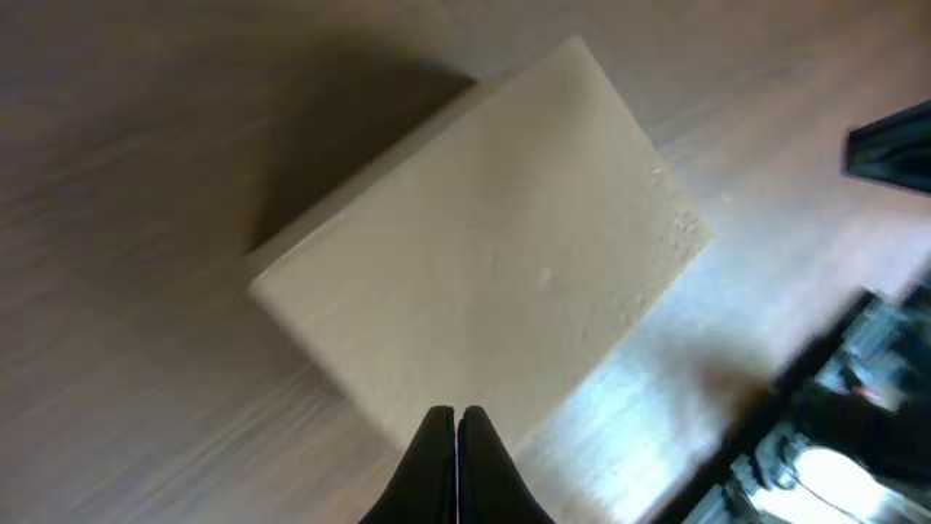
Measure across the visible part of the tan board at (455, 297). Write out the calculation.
True size ≈ 20.2 cm
Opposite edges: (339, 385), (653, 150)
Size in the image = √((653 - 339)² + (385 - 150)²) = 392 px
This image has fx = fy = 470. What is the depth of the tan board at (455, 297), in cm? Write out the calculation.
Distance from the camera = focal length × true size / size in the image = 470 × 20.2 / 392 = 24.2 cm
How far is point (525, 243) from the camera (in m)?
0.23
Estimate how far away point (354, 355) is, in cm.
20.7
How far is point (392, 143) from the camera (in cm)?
30.7
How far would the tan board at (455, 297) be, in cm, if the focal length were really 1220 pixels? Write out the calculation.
Distance from the camera = focal length × true size / size in the image = 1220 × 20.2 / 392 = 62.9 cm
